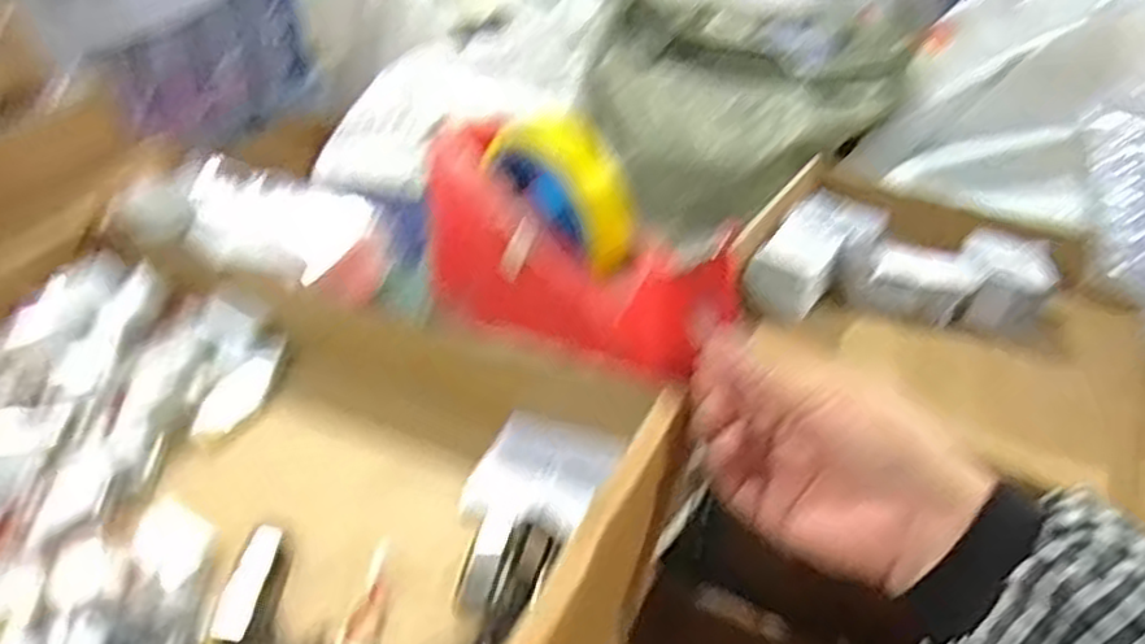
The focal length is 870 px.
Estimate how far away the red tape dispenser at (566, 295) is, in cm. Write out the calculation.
Endpoints: (427, 158), (741, 309)
Real size ~ 17.3 cm
Apparent size = sqrt((741 - 427)**2 + (309 - 158)**2) = 348 px
Depth = focal length * real size / apparent size = 870 * 17.3 / 348 = 43.2 cm
